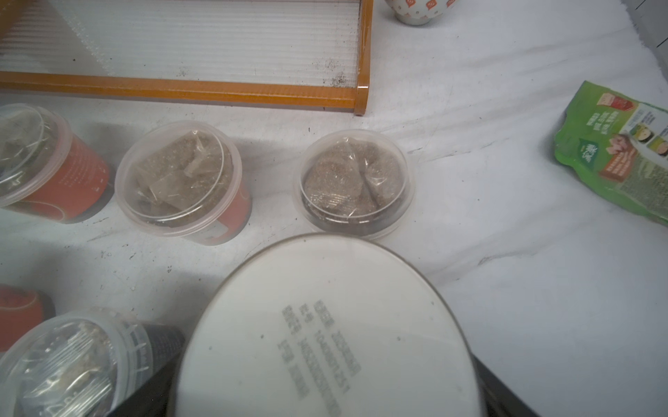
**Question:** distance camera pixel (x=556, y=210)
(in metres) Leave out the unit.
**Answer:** 0.204

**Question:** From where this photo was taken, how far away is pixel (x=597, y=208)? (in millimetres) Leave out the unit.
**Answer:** 204

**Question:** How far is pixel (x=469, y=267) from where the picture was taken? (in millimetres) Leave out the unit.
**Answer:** 187

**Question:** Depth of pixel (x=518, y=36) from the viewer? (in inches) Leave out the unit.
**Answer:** 11.5

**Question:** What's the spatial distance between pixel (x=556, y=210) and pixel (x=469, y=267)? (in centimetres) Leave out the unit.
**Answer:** 9.8

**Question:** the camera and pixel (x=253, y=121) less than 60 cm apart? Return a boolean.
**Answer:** true

